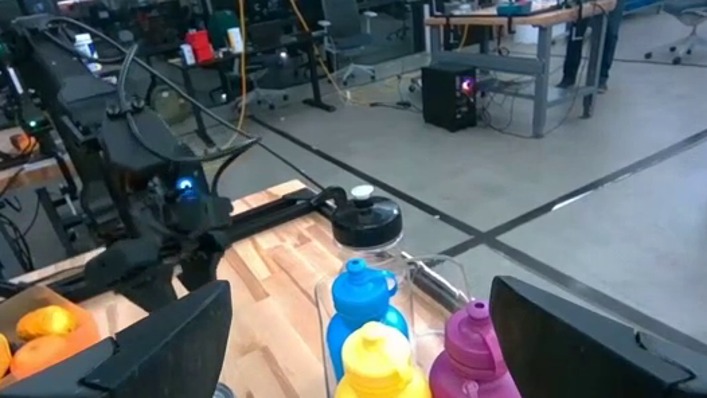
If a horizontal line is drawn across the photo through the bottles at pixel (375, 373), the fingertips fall above it.
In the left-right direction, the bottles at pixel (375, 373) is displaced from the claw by 1.9 cm right.
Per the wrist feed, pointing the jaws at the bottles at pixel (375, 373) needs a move down.
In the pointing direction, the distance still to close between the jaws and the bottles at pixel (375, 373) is 14.0 cm.
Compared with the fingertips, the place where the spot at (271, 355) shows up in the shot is lower.
